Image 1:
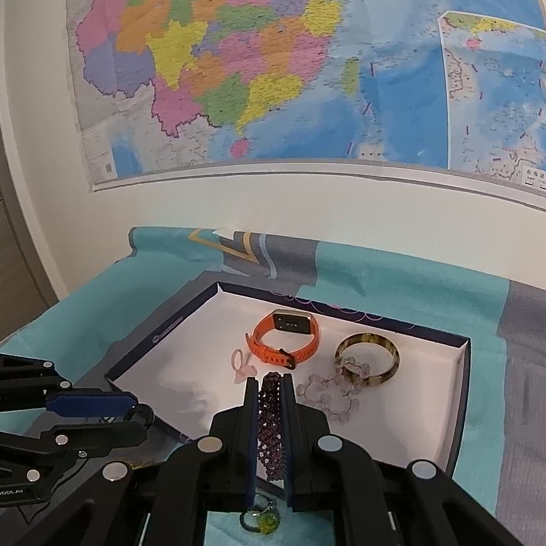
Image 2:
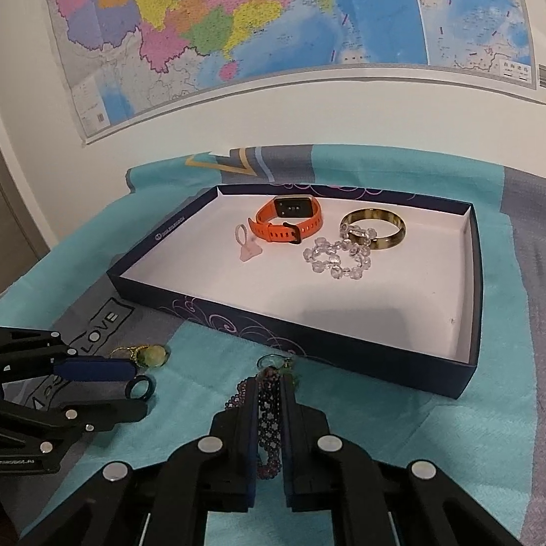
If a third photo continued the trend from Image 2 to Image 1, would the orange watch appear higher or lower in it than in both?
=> lower
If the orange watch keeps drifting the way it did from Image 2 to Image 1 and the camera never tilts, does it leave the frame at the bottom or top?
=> bottom
